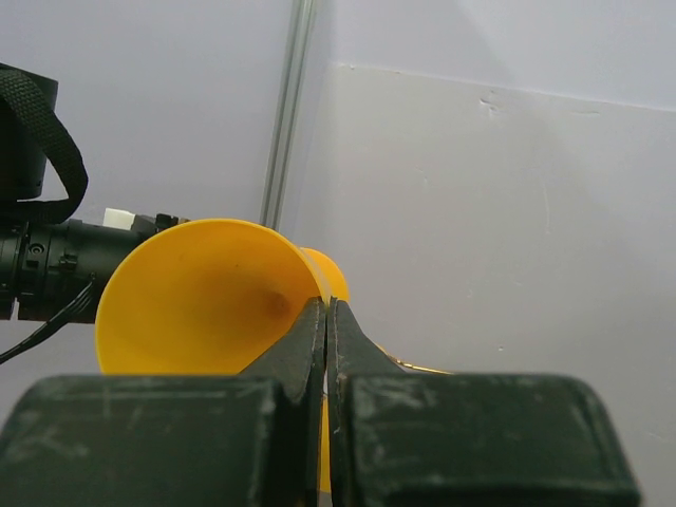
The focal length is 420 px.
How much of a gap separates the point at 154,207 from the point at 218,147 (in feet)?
0.487

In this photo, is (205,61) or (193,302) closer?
(193,302)

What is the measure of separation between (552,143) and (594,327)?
0.242 metres

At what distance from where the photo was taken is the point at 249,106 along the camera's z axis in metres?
0.730

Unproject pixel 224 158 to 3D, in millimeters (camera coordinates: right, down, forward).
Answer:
(-189, -174, 726)

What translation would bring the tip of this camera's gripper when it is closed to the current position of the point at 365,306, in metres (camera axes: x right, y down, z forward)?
(0.062, 0.069, 0.591)

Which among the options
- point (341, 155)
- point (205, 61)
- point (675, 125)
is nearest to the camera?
point (675, 125)

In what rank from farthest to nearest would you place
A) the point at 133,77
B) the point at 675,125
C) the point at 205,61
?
1. the point at 205,61
2. the point at 133,77
3. the point at 675,125

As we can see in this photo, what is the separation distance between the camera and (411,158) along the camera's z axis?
2.142ft

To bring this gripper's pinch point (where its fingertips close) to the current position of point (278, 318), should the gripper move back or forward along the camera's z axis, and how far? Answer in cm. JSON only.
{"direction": "forward", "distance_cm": 4.9}

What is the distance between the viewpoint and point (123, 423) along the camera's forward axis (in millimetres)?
32

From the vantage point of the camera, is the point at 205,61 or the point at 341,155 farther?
the point at 341,155

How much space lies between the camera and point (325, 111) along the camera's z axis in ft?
2.437

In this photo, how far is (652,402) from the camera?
1.628ft

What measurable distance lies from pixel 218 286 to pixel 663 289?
1.732 feet

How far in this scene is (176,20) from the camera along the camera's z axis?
59.3cm

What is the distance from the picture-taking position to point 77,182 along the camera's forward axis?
0.207 m

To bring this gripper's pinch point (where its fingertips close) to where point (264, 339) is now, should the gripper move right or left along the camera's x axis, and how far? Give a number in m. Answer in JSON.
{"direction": "left", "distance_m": 0.030}

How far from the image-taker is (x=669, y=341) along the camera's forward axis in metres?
0.479

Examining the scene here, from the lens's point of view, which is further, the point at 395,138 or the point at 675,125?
the point at 395,138

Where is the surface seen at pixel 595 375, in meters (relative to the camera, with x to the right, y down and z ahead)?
(0.339, 0.151, 0.530)

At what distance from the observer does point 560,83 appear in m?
0.518

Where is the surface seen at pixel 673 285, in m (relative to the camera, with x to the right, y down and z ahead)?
(0.391, 0.032, 0.471)

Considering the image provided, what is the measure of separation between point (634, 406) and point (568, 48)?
0.451 m

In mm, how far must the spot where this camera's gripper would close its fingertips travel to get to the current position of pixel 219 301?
56

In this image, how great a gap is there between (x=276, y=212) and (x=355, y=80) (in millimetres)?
291

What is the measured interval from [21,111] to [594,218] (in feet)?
1.864
